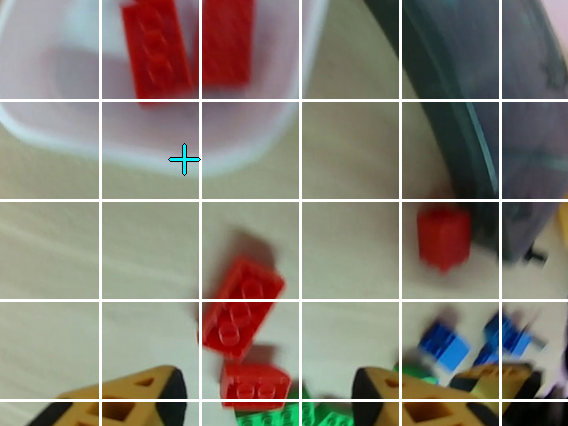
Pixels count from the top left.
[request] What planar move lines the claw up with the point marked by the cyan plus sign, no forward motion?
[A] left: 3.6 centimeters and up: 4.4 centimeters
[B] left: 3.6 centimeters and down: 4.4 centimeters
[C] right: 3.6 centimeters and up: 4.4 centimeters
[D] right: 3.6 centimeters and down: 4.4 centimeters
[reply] A
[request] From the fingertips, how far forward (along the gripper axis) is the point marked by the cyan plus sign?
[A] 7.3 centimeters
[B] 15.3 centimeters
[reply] A
